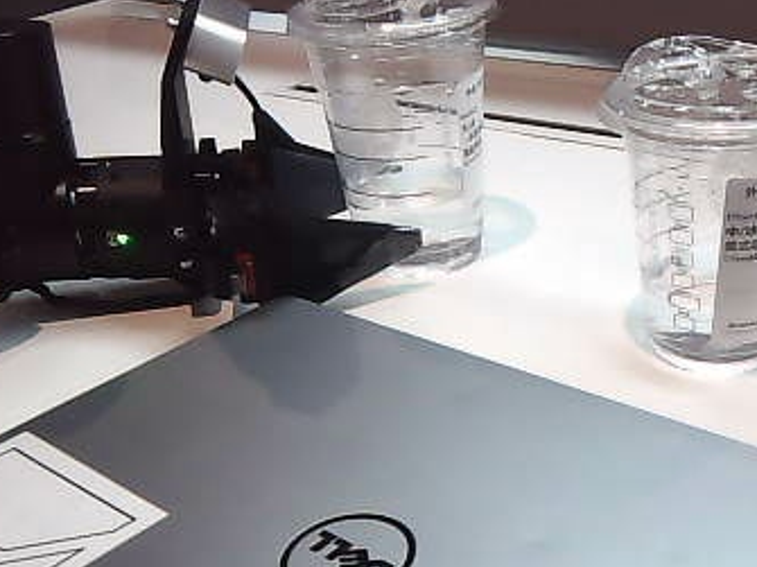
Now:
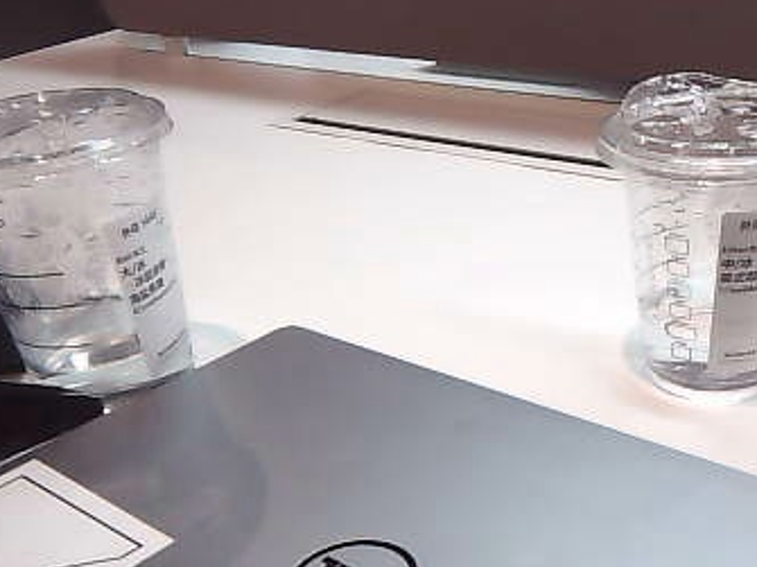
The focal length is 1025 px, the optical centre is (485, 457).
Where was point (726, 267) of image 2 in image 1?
[731, 235]
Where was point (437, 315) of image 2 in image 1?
[436, 285]
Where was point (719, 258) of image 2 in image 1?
[723, 226]
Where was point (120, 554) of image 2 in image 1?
[114, 527]
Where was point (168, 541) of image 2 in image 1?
[161, 514]
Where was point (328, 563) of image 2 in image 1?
[325, 537]
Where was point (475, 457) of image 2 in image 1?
[475, 430]
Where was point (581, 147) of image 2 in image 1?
[584, 115]
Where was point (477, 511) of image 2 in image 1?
[477, 485]
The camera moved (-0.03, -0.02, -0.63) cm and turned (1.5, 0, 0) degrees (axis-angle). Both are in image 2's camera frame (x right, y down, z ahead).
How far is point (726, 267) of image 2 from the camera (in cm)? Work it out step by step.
Match in image 1: (731, 235)
Lens distortion: small
With the camera's turn undone = (731, 235) rotated by (-1.5, 0, 0) degrees = (730, 263)
Disparity in x = 730 - 726 = 4 px, too small to triangulate
Depth by eye ≈ 37.8 cm
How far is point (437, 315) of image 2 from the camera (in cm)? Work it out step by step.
Match in image 1: (436, 285)
Lens distortion: small
With the camera's turn undone = (436, 285) rotated by (-1.5, 0, 0) degrees = (436, 312)
Disparity in y = 312 - 315 = -3 px, too small to triangulate
Depth by eye ≈ 50.9 cm
